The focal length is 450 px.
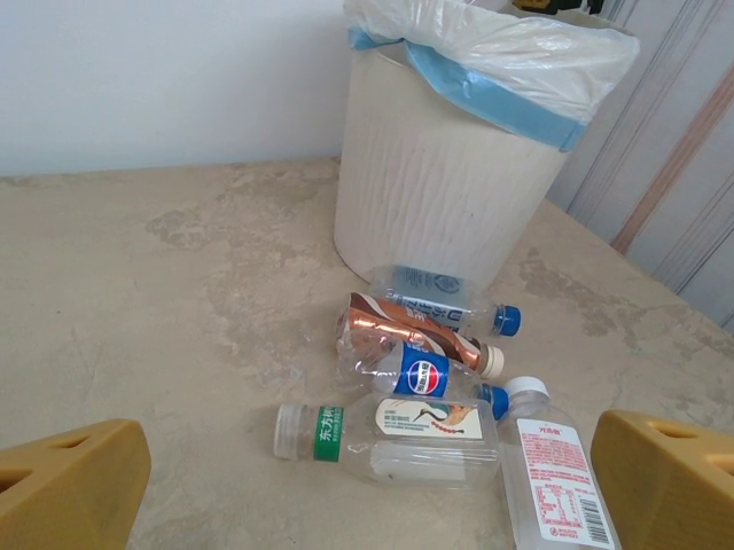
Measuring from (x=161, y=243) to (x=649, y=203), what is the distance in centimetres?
73.6

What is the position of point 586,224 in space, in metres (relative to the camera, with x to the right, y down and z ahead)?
(0.416, -0.090, 0.825)

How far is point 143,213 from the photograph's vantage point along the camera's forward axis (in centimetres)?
54.6

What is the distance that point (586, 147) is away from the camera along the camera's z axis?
2.633 ft

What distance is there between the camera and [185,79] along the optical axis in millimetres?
598

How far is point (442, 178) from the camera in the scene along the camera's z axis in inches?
16.09

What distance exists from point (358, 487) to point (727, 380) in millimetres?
469

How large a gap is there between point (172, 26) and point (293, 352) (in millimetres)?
437

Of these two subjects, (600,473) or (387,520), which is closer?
(600,473)

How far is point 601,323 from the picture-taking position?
55.8cm

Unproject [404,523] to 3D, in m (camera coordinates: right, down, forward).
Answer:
(0.031, 0.185, 0.327)

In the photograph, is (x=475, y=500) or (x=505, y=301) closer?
(x=475, y=500)

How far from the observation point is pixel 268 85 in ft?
2.142

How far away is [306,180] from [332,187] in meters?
0.040

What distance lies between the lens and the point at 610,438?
8.5cm

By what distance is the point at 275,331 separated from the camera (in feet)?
1.456

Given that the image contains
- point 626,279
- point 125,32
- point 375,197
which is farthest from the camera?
point 626,279
